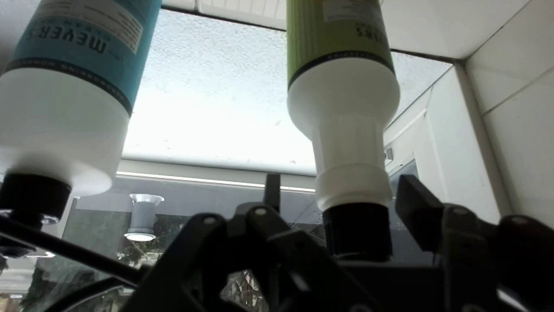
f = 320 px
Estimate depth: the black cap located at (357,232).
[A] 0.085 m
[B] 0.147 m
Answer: [B] 0.147 m
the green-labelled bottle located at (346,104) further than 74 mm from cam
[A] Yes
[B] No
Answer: [A] Yes
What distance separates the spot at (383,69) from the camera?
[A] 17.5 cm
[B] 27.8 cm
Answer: [A] 17.5 cm
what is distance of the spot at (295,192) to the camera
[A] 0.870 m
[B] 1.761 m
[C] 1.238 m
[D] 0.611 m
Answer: [D] 0.611 m
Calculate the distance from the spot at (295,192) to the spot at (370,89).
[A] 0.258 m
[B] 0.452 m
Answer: [B] 0.452 m
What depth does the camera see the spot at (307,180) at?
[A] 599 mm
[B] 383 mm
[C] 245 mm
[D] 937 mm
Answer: [A] 599 mm
